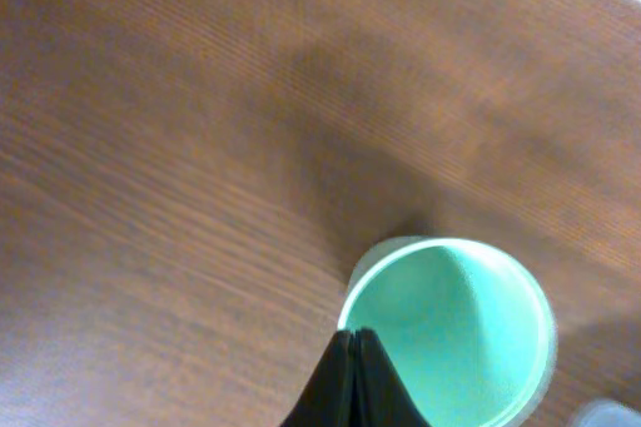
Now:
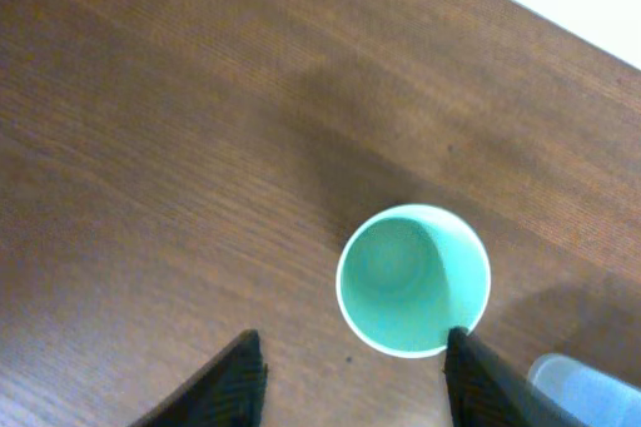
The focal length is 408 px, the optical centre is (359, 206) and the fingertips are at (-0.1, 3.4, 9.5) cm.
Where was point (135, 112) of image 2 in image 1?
[77, 100]
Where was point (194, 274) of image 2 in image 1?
[160, 307]
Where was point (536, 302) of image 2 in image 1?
[584, 337]
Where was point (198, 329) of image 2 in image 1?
[165, 373]
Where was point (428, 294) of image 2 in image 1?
[456, 335]
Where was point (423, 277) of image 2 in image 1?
[448, 311]
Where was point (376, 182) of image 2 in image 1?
[387, 190]
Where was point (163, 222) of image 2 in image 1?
[118, 242]
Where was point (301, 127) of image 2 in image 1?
[292, 120]
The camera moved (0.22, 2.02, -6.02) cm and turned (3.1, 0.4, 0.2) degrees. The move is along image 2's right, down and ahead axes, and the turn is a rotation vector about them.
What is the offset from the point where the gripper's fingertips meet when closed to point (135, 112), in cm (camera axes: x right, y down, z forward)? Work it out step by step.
Same point in image 1: (77, 100)
Lens distortion: small
Corrected for the turn = (77, 100) rotated by (-3.1, -0.4, -0.2) degrees = (76, 124)
Disparity in x = 76 - 135 = -59 px
Pixels from centre = 76 - 359 = -283 px
Depth = (focal length * move right - pixels from centre * move ahead) / disparity = (408 * 0.22 - (-283) * (-6.02)) / (-59) = (89.76 - 1703.66) / (-59) = -1613.9 / (-59) = 27.4 cm
Right of the camera ~ -15.2 cm
Down from the camera ~ -6.4 cm
From the fingertips = (right, down, depth) - fingertips = (-15.2, -6.4, 27.4) - (-0.1, 3.4, 9.5) = (-15.1, -9.8, 17.9) cm
Between the fingers? no
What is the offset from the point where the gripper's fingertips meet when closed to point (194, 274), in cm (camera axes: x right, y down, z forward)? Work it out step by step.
Same point in image 1: (160, 307)
Lens distortion: small
Corrected for the turn = (160, 307) rotated by (-3.1, -0.4, -0.2) degrees = (154, 332)
Disparity in y = 332 - 274 = 58 px
Pixels from centre = 332 - 206 = 126 px
Depth = (focal length * move down - pixels from centre * move ahead) / disparity = (408 * 2.02 - 126 * (-6.02)) / 58 = (824.16 - (-758.52)) / 58 = 1582.68 / 58 = 27.3 cm
Right of the camera = (x - centre x) * depth / focal length = (194 - 359) * 27.3 / 408 = -11.0 cm
Down from the camera = (y - centre y) * depth / focal length = (274 - 206) * 27.3 / 408 = 4.5 cm
From the fingertips = (right, down, depth) - fingertips = (-11.0, 4.5, 27.3) - (-0.1, 3.4, 9.5) = (-10.9, 1.1, 17.8) cm
Between the fingers? no
